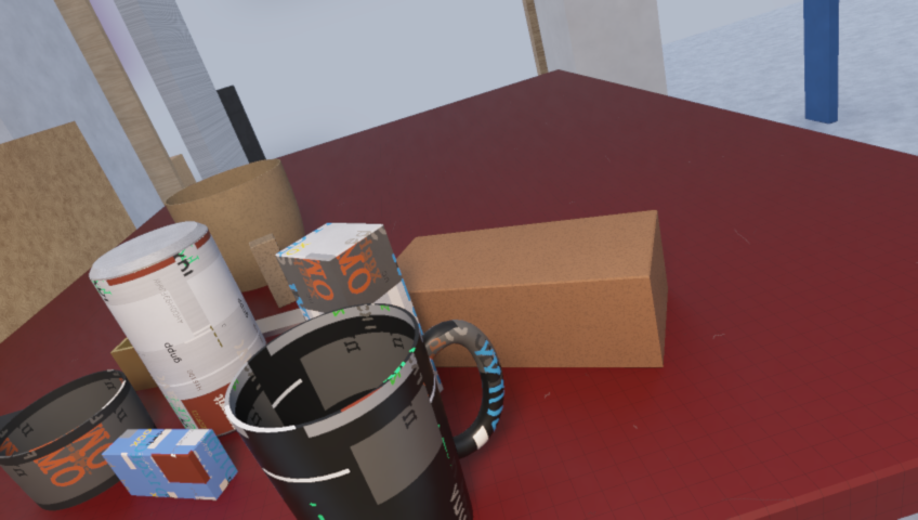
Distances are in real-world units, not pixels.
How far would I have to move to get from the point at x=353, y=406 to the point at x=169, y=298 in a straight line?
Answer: 18.0 cm
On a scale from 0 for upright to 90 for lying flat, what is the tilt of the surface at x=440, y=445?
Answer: 3°
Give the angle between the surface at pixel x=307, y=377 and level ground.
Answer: 87°
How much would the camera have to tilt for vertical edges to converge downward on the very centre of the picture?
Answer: 66°
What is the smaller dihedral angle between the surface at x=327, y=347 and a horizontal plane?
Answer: 87°
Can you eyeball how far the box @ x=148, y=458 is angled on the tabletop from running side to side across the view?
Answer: 16°
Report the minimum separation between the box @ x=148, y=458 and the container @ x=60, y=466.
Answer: 1.7 cm
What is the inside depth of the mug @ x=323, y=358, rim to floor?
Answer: 8.9 cm
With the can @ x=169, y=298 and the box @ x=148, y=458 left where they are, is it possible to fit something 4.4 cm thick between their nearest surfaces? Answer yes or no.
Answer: no
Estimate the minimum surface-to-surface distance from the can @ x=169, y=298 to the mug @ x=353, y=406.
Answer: 10.7 cm
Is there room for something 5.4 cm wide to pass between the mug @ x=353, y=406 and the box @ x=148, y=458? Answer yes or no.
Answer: yes
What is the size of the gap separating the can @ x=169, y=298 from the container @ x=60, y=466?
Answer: 2.0 cm
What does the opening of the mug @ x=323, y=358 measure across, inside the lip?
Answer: 7.0 cm
